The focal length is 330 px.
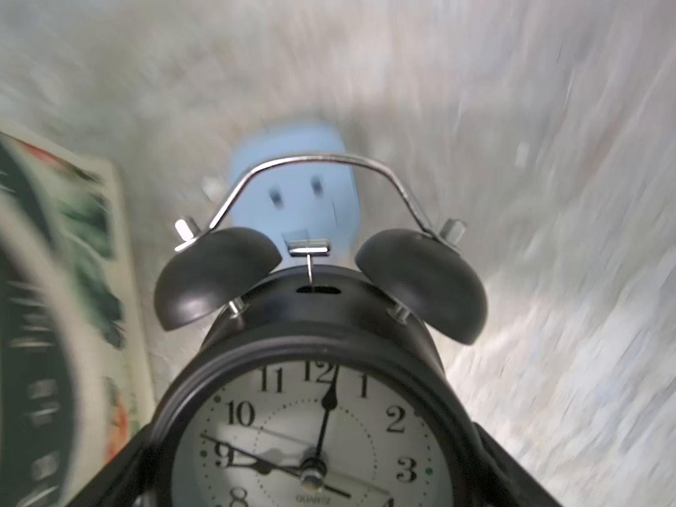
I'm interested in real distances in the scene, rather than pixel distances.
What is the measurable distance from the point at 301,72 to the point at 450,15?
5.36 inches

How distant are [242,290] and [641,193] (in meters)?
0.309

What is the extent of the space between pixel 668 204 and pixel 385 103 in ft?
0.713

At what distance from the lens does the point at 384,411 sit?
0.083 metres

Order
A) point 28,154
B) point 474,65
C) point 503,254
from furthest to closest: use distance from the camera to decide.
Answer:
point 474,65, point 503,254, point 28,154

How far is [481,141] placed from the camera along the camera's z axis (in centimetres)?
28.0

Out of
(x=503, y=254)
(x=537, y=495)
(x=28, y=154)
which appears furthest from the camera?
(x=503, y=254)

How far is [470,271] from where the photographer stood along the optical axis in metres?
0.106

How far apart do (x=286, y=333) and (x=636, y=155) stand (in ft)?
1.042

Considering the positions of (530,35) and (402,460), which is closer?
(402,460)

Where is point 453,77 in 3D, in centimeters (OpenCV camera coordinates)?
(9.4, -13.7, 29.0)

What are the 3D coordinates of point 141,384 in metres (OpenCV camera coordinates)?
(-0.145, 0.090, 0.231)

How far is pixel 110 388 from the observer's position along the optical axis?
0.634ft

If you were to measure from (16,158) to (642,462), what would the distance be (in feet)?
1.397

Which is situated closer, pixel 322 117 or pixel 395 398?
pixel 395 398

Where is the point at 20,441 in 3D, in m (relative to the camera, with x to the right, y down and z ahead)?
(-0.136, 0.075, 0.129)

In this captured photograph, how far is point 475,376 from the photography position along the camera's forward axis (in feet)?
0.810

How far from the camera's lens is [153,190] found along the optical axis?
276 mm

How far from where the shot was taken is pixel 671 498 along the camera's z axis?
23.4cm

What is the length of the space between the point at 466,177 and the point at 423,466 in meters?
0.230

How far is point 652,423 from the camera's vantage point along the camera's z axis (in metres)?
0.242

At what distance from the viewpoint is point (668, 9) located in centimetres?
29.7
